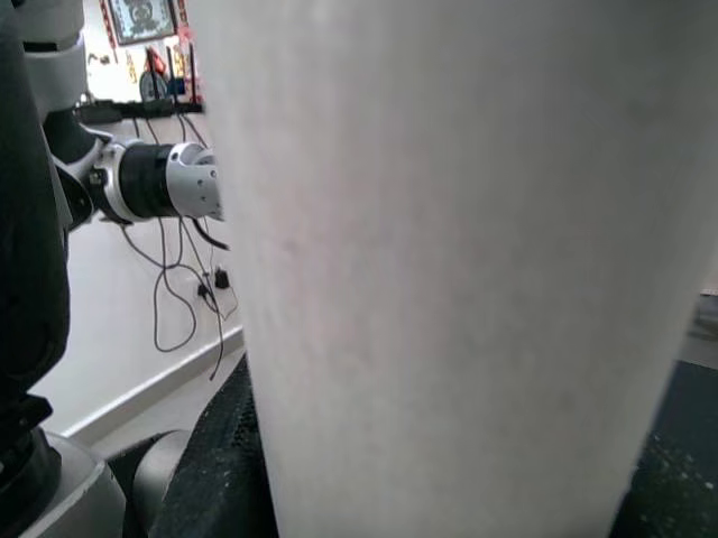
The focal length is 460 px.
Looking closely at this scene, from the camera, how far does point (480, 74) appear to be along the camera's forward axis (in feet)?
0.170

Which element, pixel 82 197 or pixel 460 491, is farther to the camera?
pixel 82 197

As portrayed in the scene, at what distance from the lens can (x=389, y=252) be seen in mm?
58

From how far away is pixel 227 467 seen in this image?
65 millimetres

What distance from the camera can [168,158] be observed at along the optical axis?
356mm

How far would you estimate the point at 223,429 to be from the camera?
7.0 cm

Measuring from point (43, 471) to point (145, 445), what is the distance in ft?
0.217

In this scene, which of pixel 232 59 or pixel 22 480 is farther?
pixel 22 480

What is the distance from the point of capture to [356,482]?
0.198 ft

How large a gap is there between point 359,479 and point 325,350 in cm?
1.9

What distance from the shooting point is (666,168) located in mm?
55

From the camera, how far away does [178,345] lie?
1.316 metres

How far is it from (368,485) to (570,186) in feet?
0.151

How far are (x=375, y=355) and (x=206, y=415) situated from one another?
34 mm

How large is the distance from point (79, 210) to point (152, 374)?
1.057m

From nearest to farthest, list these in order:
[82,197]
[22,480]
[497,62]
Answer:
1. [497,62]
2. [22,480]
3. [82,197]

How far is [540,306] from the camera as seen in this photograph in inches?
2.25

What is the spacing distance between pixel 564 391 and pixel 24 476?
0.804 ft

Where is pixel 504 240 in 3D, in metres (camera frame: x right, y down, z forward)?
(0.017, -0.003, 0.056)

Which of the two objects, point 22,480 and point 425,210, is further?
point 22,480

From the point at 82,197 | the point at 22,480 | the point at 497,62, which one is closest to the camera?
the point at 497,62

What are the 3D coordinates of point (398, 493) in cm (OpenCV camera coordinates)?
(0.5, 3.0, 6.0)

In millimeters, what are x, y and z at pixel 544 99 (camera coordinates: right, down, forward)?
(21, -19, 52)
